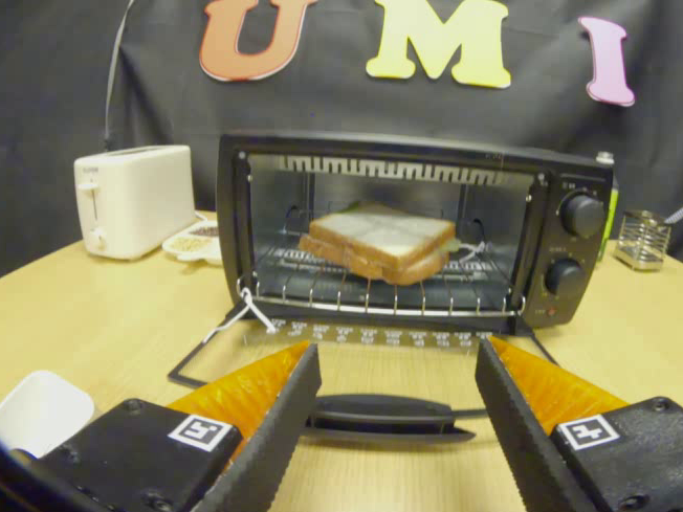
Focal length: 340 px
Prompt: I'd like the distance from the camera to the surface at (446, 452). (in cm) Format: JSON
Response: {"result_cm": 17.7}

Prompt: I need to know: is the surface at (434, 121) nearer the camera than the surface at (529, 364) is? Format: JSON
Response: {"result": false}

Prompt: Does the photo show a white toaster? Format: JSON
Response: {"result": true}

